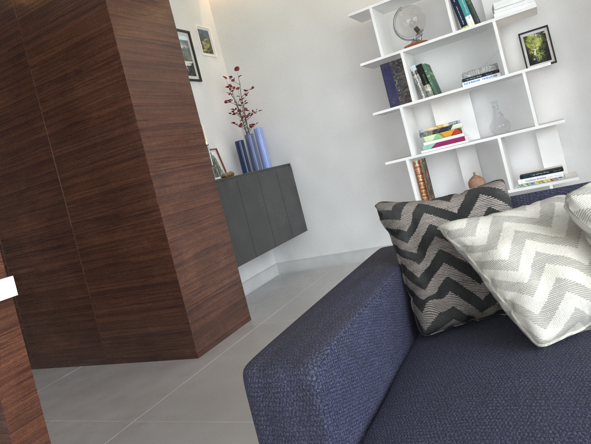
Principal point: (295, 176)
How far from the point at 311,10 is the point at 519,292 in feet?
10.7

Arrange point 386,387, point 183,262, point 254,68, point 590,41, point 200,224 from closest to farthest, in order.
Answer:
point 386,387
point 183,262
point 200,224
point 590,41
point 254,68

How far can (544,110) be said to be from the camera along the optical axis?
3.40 m

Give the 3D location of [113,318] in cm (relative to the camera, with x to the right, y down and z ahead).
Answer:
(-107, 83, 299)

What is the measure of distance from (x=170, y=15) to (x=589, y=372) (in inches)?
115

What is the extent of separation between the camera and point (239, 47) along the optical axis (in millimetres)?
4358

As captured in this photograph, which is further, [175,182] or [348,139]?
[348,139]

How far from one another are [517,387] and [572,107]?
2816mm

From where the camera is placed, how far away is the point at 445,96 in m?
3.48

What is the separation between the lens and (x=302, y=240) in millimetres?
4324

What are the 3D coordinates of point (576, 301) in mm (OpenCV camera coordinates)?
(641, 285, 1164)

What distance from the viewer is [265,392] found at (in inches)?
39.1

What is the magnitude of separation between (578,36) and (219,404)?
304 centimetres

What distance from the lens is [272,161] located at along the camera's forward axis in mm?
4357

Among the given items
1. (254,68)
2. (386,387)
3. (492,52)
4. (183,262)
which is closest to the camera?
(386,387)

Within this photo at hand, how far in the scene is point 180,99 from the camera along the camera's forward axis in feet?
10.2

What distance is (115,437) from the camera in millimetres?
2029

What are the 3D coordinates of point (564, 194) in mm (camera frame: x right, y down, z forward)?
(798, 54, 1511)

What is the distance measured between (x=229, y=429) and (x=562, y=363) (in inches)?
48.9

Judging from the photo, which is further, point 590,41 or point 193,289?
point 590,41

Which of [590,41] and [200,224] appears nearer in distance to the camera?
[200,224]

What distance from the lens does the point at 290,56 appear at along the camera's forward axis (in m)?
4.16

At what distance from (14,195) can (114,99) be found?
1072 mm
